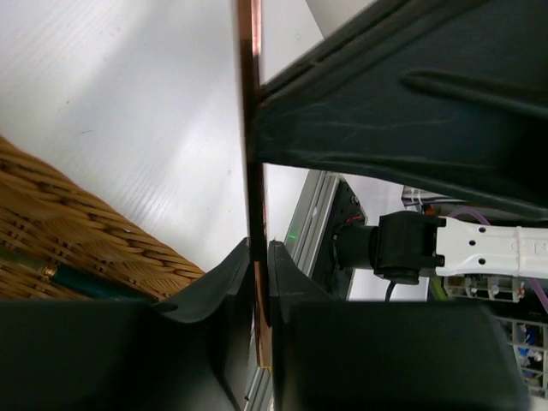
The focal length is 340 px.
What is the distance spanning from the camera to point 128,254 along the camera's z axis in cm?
19.5

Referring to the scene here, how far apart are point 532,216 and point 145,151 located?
0.251 m

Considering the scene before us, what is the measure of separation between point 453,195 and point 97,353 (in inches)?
3.32

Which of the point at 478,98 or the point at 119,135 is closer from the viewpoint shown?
the point at 478,98

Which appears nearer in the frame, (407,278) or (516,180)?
(516,180)

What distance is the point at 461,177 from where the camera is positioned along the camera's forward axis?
3.37 inches

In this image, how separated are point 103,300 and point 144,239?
172 millimetres

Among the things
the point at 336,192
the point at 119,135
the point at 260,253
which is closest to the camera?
the point at 260,253

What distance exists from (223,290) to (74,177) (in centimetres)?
18.6

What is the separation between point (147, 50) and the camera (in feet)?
0.885

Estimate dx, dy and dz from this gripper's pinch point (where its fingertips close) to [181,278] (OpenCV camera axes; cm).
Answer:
(-5.5, 2.9, 7.0)

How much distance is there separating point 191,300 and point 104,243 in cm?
13.8

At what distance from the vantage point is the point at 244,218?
1.167ft

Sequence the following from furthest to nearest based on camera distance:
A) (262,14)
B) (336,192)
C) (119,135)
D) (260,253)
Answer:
(336,192) → (262,14) → (119,135) → (260,253)

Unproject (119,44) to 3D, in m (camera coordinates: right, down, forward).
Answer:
(-0.116, -0.123, 0.250)

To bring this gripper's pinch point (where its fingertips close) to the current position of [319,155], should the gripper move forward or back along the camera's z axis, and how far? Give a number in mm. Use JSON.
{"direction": "back", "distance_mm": 70}

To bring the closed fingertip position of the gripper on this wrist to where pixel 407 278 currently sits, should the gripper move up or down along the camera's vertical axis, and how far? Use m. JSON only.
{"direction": "down", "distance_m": 0.068}

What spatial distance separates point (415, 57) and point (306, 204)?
0.387 metres

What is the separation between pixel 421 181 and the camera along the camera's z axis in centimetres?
8.3

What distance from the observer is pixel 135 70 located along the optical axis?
26.0 cm

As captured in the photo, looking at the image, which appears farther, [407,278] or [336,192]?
[336,192]

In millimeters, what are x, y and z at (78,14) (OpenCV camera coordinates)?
(-134, -133, 228)

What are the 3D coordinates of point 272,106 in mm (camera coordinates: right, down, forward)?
(0, -22, 73)

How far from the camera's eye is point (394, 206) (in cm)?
71.5

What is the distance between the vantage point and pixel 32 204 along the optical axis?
0.168 meters

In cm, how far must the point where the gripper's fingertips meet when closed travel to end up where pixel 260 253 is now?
3.6

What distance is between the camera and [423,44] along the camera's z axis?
0.223ft
